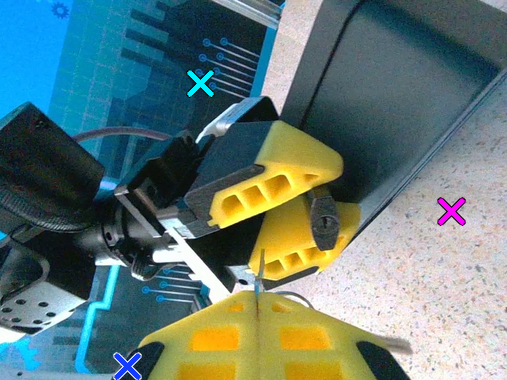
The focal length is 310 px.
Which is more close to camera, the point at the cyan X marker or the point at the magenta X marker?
the point at the magenta X marker
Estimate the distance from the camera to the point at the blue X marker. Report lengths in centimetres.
5.6 cm
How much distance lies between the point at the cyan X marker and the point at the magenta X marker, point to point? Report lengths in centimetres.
63.9 cm
